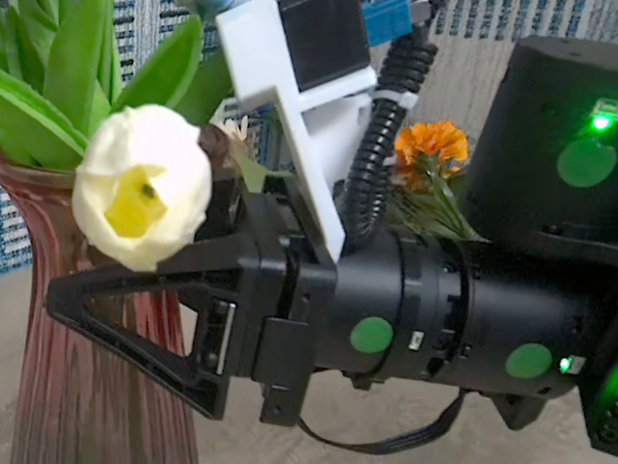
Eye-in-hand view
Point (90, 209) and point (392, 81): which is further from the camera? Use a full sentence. Checking point (90, 209) against point (392, 81), the farther from the camera turns out to be point (392, 81).
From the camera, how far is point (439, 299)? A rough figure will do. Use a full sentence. Seen from the camera, point (439, 299) lies at a depth of 272mm.
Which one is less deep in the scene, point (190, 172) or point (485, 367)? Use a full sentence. Of point (190, 172) and point (485, 367), nearest the camera position is point (190, 172).
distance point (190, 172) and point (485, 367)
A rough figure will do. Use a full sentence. A straight line from point (190, 172) to point (485, 367) would be 143mm long.
